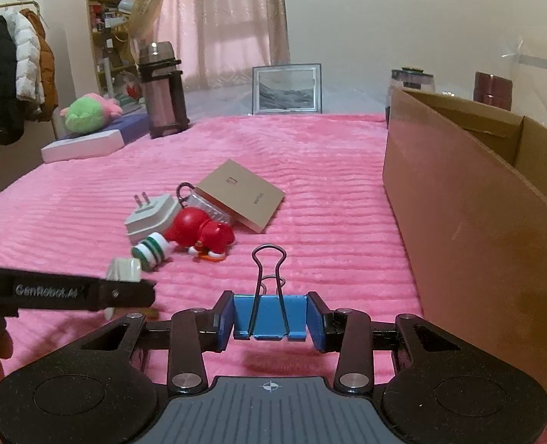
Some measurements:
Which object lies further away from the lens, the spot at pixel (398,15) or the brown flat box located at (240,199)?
The spot at pixel (398,15), by depth.
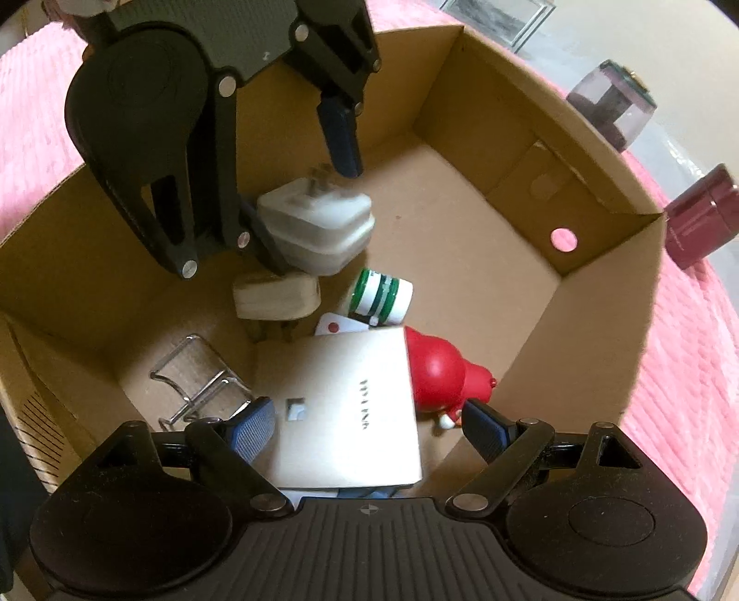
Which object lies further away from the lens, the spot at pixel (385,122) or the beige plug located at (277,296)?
The spot at pixel (385,122), by depth.
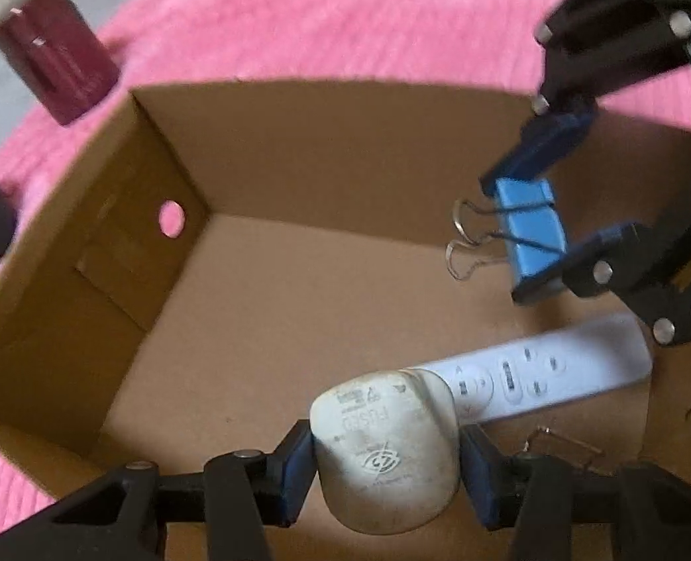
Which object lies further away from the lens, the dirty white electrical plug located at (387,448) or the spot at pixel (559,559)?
The dirty white electrical plug located at (387,448), by depth.
